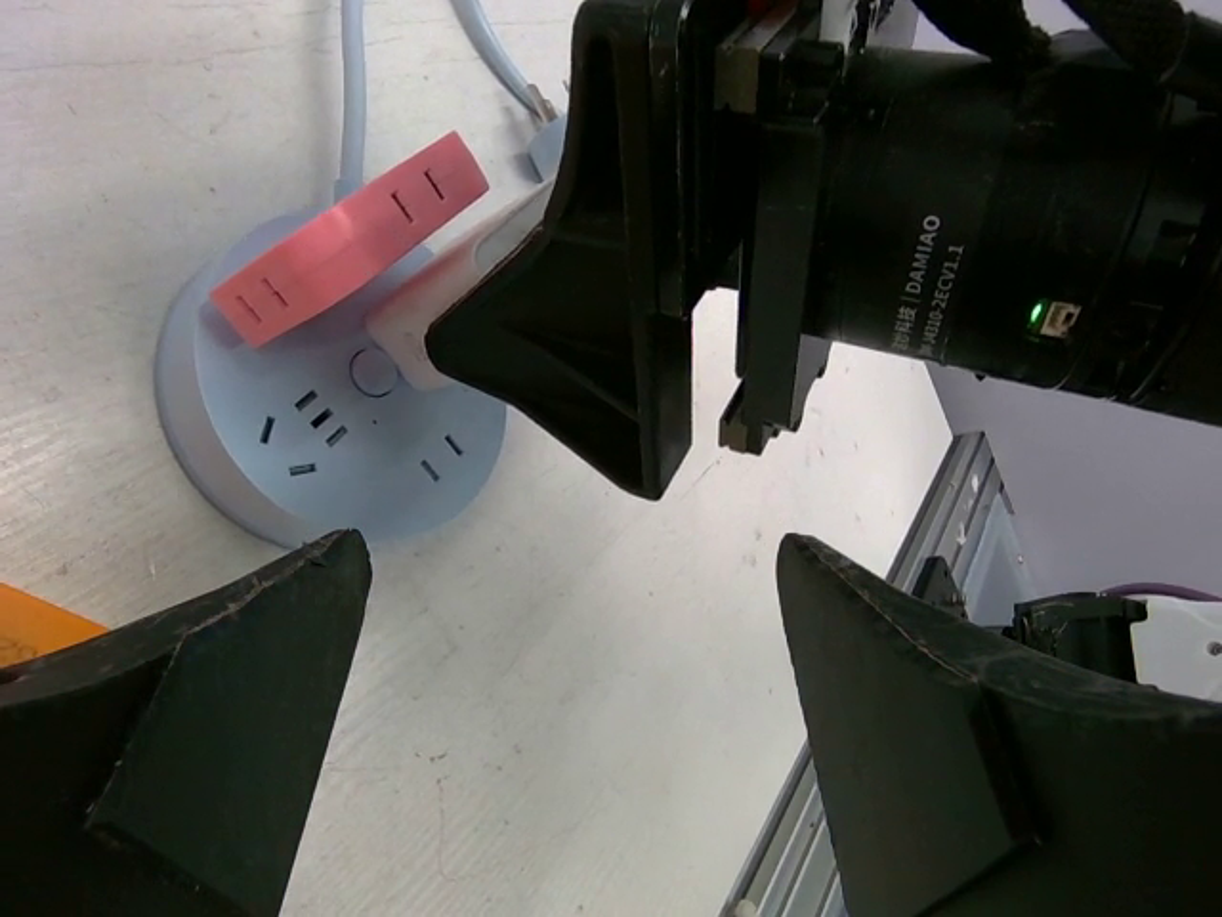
Question: Give me a length estimate for the pink plug block. Give it in m. Leave out the unit.
Answer: 0.073

Question: how wide would u say the pink plug block is
Give it in m. Leave out the unit.
Answer: 0.018

Question: What's the camera's distance to the pink plug block? Give it in m. Leave out the unit.
Answer: 0.171

Question: I want to know how far the round blue socket seen at <302, 434> is from the camera. Give it in m. Leave out the unit.
Answer: 0.210

